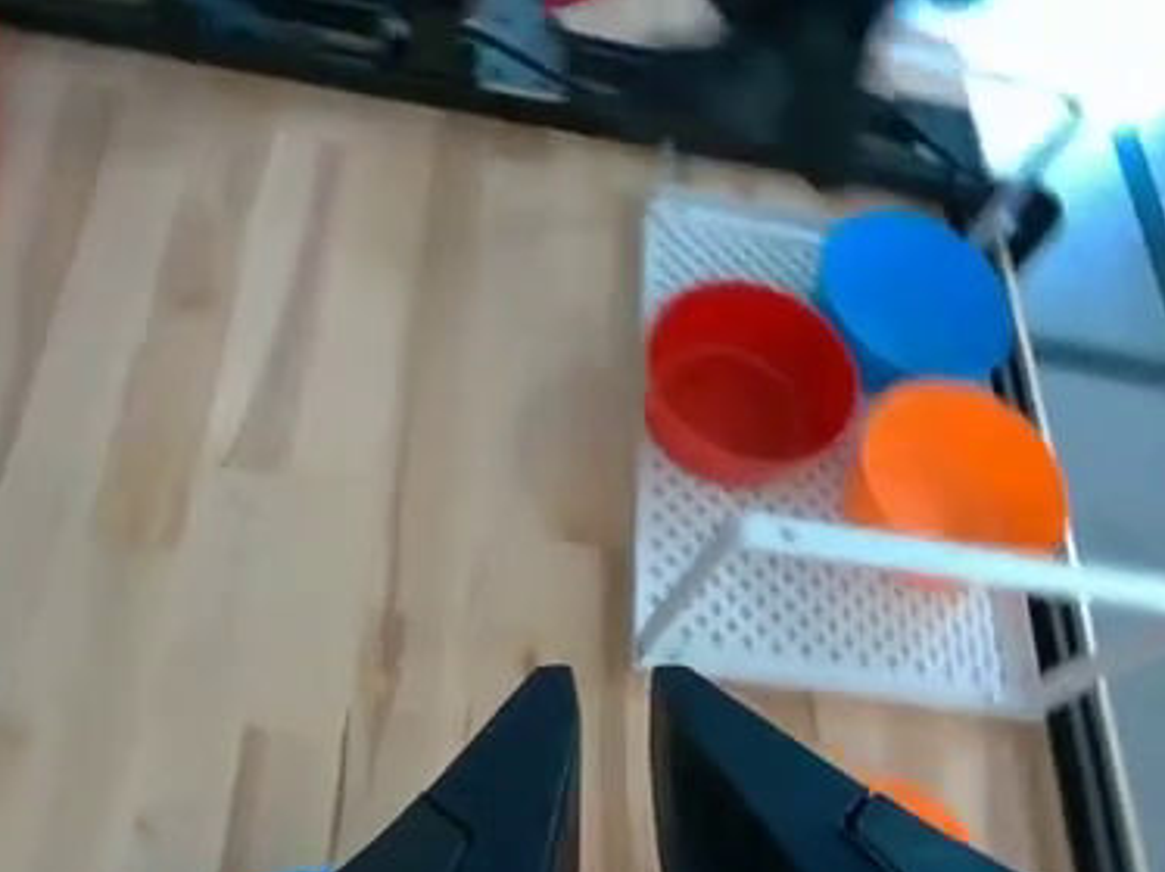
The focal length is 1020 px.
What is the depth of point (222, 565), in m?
0.481
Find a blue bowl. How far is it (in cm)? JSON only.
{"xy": [908, 291], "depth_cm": 59.9}
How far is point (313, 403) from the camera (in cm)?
53.1
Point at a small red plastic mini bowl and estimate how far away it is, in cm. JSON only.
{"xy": [749, 403], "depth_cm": 58.0}
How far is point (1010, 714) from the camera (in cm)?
52.5
